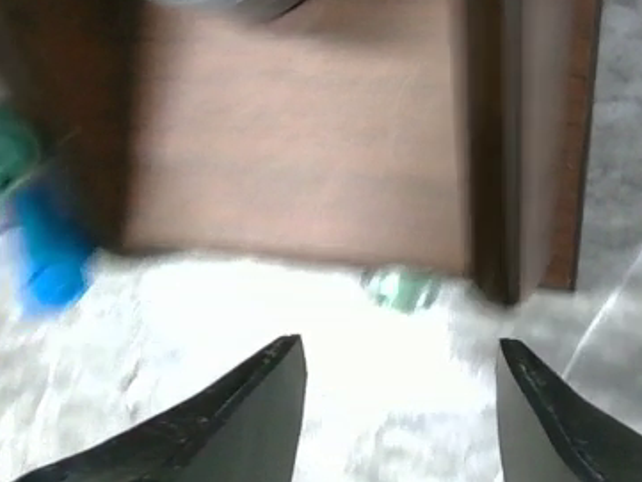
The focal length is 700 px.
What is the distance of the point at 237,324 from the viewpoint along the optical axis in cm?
23.4

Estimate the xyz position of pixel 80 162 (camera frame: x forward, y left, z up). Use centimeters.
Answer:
(12.9, 4.1, 1.3)

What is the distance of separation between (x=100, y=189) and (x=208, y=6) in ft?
0.140

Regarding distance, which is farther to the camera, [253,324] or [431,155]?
[253,324]

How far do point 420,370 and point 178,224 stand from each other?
104mm

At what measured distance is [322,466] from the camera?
227 millimetres

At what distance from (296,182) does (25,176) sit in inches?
1.73

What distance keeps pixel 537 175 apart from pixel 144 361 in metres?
0.179

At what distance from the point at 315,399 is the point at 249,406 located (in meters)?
0.122

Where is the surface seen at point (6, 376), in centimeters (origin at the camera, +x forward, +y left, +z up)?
(27.5, 11.6, -5.1)

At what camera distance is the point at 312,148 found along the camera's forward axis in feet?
0.400

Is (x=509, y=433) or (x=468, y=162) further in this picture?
(x=509, y=433)

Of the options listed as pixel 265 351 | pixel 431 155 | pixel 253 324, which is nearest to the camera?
pixel 431 155

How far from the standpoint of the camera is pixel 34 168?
123mm

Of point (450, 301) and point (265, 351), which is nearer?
point (265, 351)

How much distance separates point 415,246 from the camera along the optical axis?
11.7 centimetres

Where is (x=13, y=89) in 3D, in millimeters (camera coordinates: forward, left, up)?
(121, 49, 24)

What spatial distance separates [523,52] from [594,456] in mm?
51

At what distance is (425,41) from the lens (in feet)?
0.366

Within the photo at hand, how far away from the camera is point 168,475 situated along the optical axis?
0.261 feet

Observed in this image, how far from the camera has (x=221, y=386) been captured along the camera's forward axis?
114 mm

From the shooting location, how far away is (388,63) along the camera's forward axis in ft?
0.376

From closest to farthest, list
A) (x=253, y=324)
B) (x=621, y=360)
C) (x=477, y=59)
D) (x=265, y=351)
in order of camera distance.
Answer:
1. (x=477, y=59)
2. (x=265, y=351)
3. (x=621, y=360)
4. (x=253, y=324)
